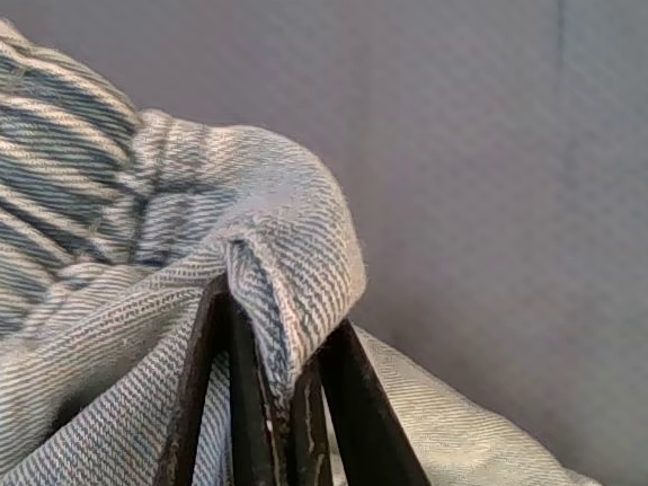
Between the spot at pixel (310, 106) and the spot at pixel (121, 219), the one that comes first in depth is the spot at pixel (121, 219).
The extra depth of the spot at pixel (40, 28) over the ribbed elastic waistband at pixel (5, 168) is 70 mm.
The spot at pixel (310, 106) lies at a distance from the spot at pixel (51, 293) of about 126 mm.
From the look of it, the spot at pixel (51, 293) is 182 mm from the camera.
